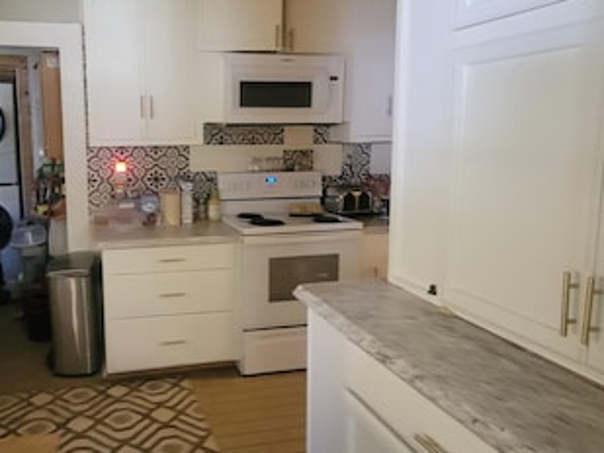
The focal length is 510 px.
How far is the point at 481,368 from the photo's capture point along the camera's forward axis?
4.06 feet

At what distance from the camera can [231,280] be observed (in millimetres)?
3014

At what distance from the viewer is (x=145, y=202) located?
3.15 m

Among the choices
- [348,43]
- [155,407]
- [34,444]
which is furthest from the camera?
[348,43]

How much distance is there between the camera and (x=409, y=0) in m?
1.62

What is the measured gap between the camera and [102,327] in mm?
2961

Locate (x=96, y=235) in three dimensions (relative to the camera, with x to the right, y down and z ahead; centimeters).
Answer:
(-123, 5, 283)

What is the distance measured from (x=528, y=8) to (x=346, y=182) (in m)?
2.58

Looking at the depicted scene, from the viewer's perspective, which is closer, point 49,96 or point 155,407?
point 155,407

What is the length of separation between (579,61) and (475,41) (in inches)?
12.0

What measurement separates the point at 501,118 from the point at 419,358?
23.7 inches

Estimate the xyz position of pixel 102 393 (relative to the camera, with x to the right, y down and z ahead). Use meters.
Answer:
(-1.14, 0.94, 2.75)

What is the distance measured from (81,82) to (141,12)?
1.90 ft

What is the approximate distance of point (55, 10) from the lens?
2.88 metres

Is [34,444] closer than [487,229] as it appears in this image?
No

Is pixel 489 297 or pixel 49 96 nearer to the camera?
pixel 489 297

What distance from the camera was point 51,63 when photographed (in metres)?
4.01

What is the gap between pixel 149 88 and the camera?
2.96 meters

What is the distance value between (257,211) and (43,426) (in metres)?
1.84

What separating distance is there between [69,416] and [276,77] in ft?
7.42

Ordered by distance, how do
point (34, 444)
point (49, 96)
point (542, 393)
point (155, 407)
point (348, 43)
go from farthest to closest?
point (49, 96)
point (348, 43)
point (155, 407)
point (34, 444)
point (542, 393)

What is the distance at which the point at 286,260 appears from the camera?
9.97ft

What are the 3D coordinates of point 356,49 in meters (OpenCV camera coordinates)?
(0.32, -1.15, 3.35)
